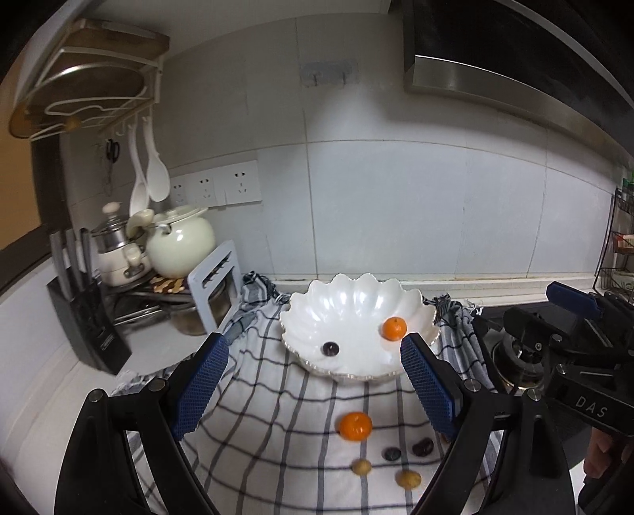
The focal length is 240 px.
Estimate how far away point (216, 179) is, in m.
0.490
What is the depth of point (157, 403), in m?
0.061
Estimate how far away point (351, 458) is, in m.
0.246
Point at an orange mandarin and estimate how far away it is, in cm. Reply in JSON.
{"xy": [394, 328], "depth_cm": 42.0}
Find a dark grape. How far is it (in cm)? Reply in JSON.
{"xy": [330, 349], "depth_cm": 40.5}
